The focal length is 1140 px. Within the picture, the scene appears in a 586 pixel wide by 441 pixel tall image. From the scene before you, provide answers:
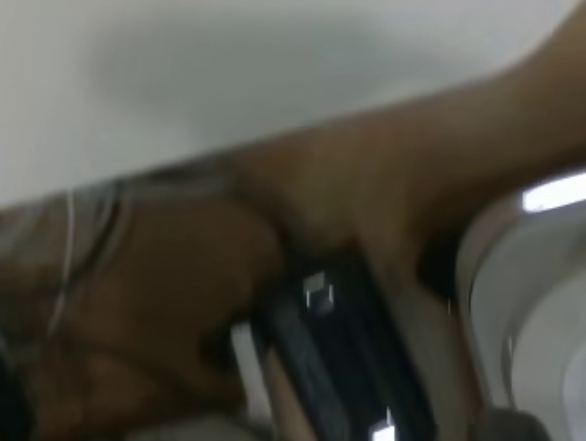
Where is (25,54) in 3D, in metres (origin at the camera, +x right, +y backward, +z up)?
(-0.094, -0.406, 0.058)

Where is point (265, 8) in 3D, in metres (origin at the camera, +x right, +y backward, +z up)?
(-0.010, -0.401, 0.074)

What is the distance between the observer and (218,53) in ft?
1.326

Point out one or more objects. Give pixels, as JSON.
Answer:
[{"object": "power strip", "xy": [341, 365]}]

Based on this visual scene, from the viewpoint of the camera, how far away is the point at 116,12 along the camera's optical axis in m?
0.402

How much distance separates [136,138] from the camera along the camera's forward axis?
1.349ft

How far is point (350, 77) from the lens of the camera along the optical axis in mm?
405

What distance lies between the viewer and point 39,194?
1.365ft

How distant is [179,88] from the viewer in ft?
1.336

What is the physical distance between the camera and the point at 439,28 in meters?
0.401

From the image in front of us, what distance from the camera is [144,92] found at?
408mm

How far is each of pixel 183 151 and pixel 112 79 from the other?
0.035m
